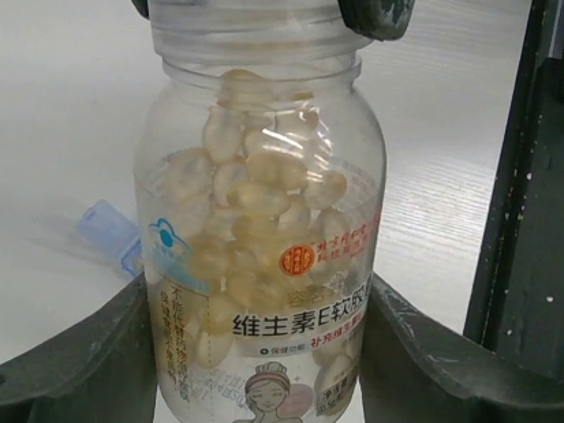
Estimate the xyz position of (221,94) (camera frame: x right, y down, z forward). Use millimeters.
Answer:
(-10, -19, 85)

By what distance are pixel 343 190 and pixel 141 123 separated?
0.347 meters

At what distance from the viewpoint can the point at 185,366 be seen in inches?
4.33

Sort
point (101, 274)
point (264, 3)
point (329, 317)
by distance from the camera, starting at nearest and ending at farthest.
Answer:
point (264, 3) < point (329, 317) < point (101, 274)

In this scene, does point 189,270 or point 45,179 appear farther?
point 45,179

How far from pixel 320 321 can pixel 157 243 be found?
0.034m

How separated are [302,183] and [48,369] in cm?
4.9

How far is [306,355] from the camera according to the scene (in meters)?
0.106

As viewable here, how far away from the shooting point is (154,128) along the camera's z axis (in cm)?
9.7

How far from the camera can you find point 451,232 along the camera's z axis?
1.295 feet

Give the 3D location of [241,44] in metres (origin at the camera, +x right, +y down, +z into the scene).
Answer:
(-0.006, -0.026, 0.082)

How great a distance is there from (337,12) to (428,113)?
349mm

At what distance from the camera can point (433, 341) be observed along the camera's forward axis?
0.305 feet

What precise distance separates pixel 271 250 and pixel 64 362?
0.038m

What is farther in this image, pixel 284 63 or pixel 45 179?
pixel 45 179

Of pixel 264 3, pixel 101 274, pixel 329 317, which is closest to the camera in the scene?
pixel 264 3

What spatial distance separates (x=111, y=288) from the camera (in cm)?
38.7

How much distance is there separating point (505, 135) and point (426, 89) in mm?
70

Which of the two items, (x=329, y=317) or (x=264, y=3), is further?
(x=329, y=317)

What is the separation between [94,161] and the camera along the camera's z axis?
0.407m

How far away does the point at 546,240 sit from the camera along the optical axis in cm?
39.0

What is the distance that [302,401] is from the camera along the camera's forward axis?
112 mm

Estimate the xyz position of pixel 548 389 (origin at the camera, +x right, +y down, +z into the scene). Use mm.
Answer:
(34, 23, 69)
